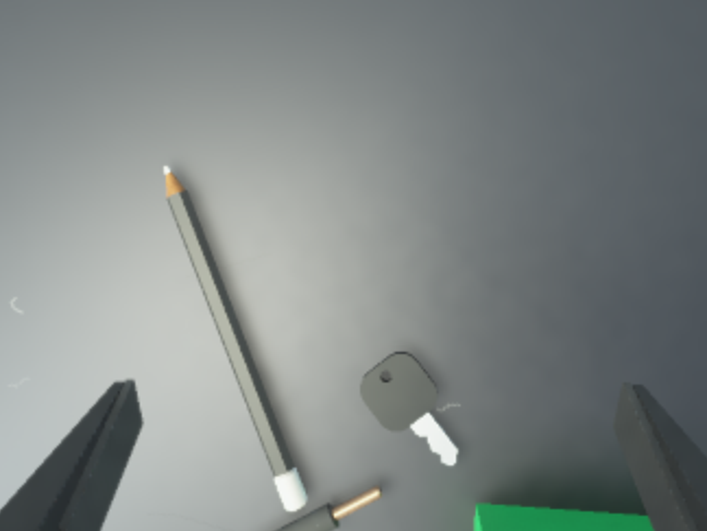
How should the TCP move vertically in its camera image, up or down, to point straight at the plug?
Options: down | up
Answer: down
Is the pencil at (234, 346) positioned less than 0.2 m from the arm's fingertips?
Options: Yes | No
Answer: Yes
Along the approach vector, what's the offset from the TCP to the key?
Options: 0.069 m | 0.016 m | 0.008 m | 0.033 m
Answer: 0.069 m
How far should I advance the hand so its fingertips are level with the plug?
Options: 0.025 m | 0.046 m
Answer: 0.046 m
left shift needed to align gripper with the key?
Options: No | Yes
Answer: No
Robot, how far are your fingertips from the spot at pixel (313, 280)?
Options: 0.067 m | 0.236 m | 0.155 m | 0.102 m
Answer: 0.102 m
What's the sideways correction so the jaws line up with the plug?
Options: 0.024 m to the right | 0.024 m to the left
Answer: 0.024 m to the left
